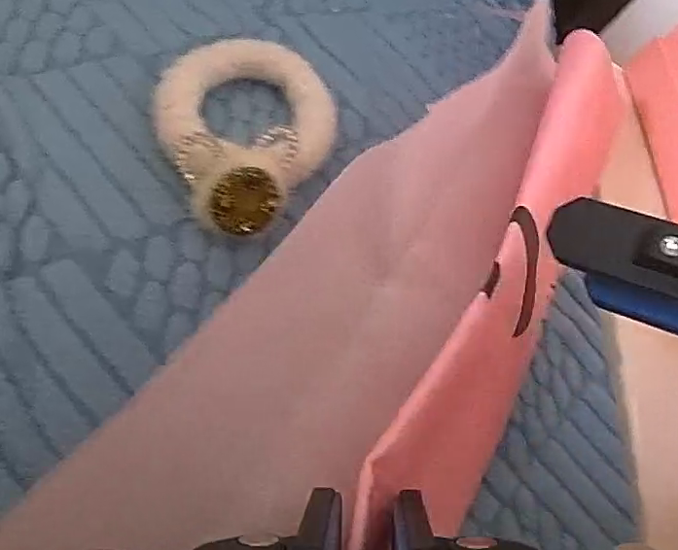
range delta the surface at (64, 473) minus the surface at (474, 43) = -17.5 cm
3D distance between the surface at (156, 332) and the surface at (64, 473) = 4.2 cm
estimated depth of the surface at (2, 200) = 16.5 cm
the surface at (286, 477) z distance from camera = 16.5 cm
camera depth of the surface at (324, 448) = 17.2 cm
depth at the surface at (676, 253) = 15.0 cm
